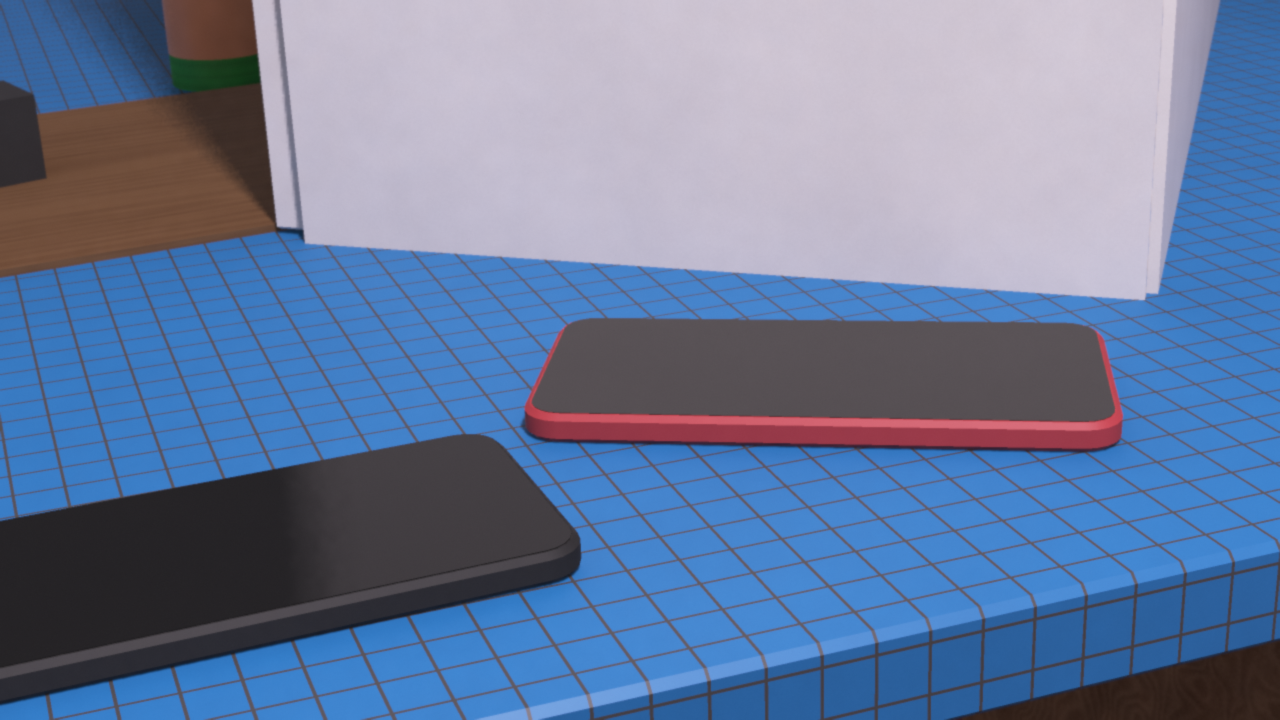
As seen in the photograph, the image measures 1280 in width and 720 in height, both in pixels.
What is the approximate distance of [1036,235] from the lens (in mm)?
605

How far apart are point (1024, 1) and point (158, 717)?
33.2 cm

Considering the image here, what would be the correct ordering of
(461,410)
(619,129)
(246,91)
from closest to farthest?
(461,410) < (619,129) < (246,91)

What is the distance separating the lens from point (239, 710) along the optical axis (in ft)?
1.307

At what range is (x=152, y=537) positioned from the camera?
0.455 m

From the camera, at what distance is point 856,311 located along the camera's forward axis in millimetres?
602

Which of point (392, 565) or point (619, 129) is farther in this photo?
point (619, 129)

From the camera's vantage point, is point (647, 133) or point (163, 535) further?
point (647, 133)

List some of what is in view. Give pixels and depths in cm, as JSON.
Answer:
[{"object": "phone", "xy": [828, 384], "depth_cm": 52.7}]

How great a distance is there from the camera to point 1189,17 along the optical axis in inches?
26.33

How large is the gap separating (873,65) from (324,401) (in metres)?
0.196

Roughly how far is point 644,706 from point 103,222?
15.04 inches

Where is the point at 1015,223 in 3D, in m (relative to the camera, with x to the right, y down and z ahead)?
(0.116, -0.042, 0.606)

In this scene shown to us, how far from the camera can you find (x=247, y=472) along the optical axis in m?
0.507

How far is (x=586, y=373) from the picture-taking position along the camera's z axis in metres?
0.541

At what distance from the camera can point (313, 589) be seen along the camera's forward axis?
428mm

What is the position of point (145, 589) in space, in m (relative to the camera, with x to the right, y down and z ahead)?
(-0.109, 0.050, 0.431)
